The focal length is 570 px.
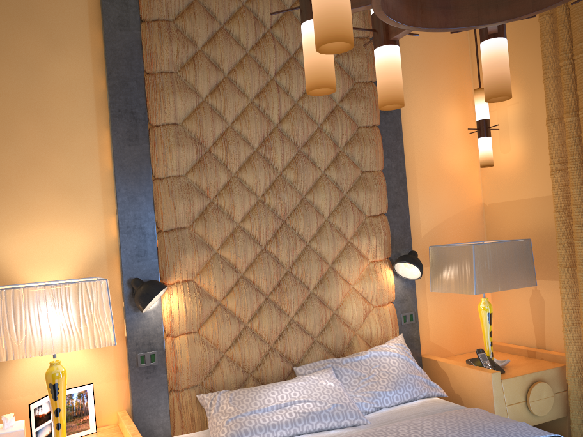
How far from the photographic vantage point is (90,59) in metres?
3.11

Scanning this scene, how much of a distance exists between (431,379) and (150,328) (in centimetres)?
186

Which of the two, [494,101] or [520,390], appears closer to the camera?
[494,101]

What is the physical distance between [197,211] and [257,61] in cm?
99

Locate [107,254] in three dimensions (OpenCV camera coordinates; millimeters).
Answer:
(-996, 196, 3065)

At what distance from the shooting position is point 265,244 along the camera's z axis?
3372mm

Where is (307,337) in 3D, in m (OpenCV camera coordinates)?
(0.10, 0.72, 3.42)

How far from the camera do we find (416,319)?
3792mm

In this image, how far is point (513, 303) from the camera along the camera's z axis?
395 centimetres

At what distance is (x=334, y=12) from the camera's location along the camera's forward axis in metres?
1.24

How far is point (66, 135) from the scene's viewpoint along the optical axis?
9.93 feet

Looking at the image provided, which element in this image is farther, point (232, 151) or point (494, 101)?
point (232, 151)

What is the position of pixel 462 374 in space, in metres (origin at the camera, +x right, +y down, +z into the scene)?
(1.04, 0.95, 3.43)

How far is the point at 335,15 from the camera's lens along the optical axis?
48.9 inches

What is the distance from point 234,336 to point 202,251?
1.72ft

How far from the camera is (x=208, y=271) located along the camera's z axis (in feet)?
10.5

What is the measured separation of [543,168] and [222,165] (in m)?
2.06

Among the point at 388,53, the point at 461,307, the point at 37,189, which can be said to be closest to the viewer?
the point at 388,53

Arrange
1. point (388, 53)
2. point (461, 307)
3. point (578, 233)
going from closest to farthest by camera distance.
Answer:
point (388, 53), point (578, 233), point (461, 307)

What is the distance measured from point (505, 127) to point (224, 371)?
8.23ft

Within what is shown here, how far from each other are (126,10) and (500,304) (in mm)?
3124

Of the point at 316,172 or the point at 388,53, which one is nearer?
the point at 388,53

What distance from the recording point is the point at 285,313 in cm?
340
